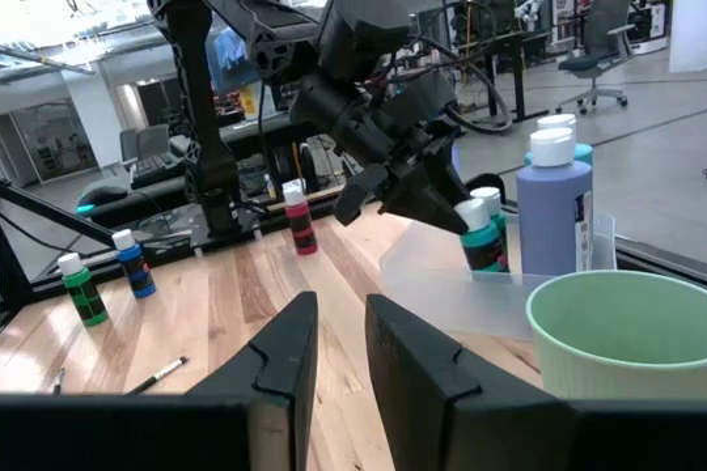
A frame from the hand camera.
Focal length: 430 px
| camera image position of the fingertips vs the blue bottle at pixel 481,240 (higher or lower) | Lower |
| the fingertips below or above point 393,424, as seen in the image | Above |
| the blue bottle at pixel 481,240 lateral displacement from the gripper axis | Right 0.150 m |
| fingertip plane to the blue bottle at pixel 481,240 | 0.266 m |
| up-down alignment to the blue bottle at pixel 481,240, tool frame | Down 0.081 m |
